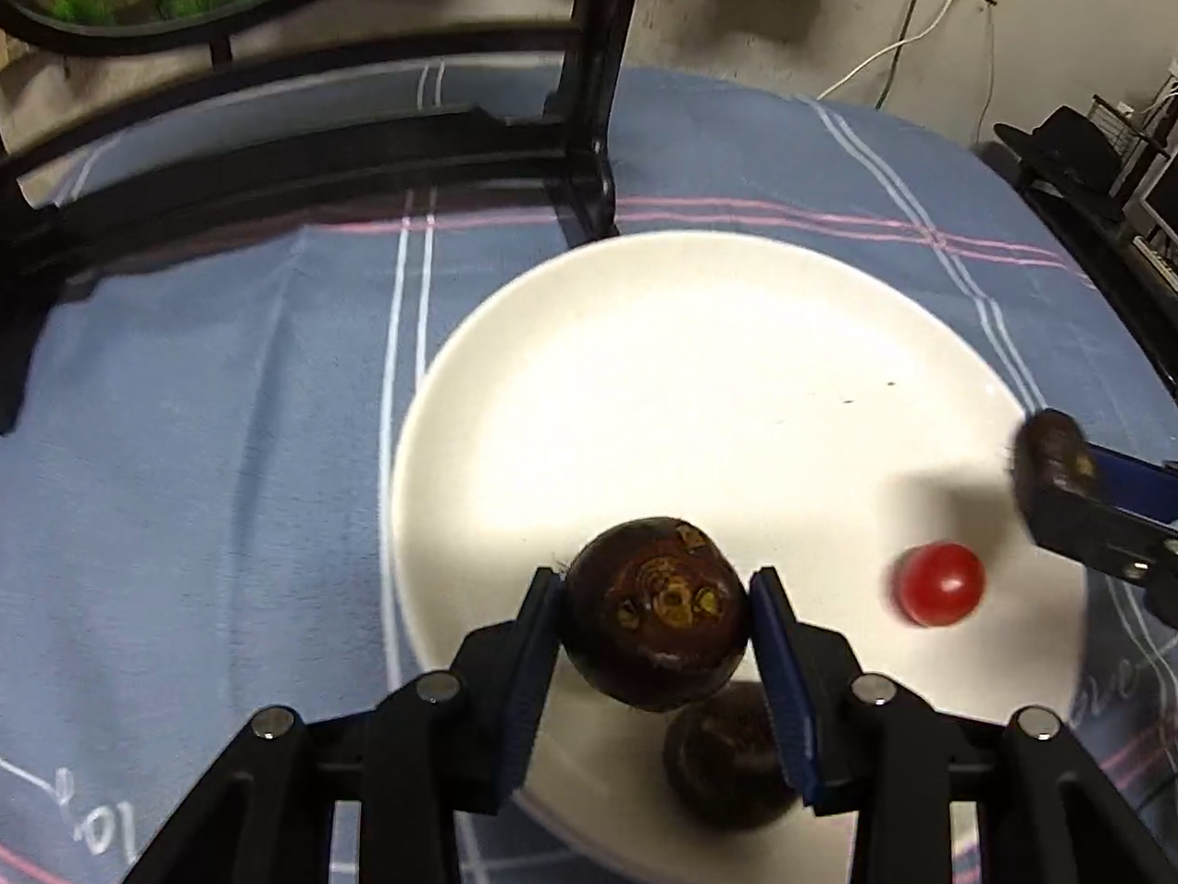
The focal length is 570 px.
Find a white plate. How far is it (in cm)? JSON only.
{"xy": [748, 389], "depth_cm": 23.1}
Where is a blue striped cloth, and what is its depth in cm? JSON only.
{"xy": [239, 540], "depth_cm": 15.3}
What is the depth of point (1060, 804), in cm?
4.6
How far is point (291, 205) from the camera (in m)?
0.221
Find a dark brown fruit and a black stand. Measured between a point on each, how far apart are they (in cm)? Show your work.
Dark brown fruit: pixel (655, 623), depth ≈ 10.4 cm
Black stand: pixel (470, 143), depth ≈ 23.5 cm
Difference in the image plane ≈ 19.5 cm
Depth difference = 23.5 − 10.4 = 13.1 cm
Total distance = √(difference in the image plane² + depth difference²) = √(19.5² + 13.1²) = 23.5 cm
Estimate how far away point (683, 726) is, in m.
0.136
